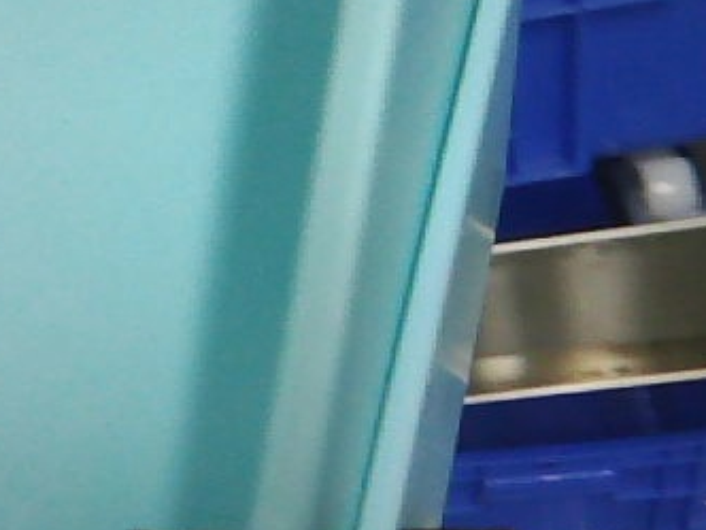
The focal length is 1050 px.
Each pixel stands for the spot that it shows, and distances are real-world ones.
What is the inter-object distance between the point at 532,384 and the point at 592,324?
3.7 centimetres

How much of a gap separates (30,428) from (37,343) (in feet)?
0.051

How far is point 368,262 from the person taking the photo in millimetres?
116

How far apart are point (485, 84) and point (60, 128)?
8.8 cm

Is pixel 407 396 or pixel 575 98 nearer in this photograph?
pixel 407 396

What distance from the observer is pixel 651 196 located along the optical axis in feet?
1.521

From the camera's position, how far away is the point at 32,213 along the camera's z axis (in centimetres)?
19.1

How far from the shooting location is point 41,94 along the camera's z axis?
0.191 metres

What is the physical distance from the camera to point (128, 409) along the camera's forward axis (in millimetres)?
188

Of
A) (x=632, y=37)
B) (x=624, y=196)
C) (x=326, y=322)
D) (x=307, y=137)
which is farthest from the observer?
(x=624, y=196)

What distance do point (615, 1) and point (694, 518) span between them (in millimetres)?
605

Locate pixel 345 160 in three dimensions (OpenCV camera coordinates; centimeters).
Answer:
(-0.1, -1.1, 11.3)

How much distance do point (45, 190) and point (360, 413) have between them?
3.94 inches

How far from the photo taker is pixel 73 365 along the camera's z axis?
189mm

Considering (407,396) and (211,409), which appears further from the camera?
(211,409)

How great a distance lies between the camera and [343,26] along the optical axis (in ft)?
0.377

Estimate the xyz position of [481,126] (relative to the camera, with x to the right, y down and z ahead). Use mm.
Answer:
(17, -18, 138)

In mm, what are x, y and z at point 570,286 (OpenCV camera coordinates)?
(91, 9, 445)

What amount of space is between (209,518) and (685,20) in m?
0.292

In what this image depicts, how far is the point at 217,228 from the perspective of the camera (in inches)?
7.53

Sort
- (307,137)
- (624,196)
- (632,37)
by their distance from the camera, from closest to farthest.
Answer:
(307,137) → (632,37) → (624,196)

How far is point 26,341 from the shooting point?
0.622 feet

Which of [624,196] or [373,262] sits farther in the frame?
[624,196]
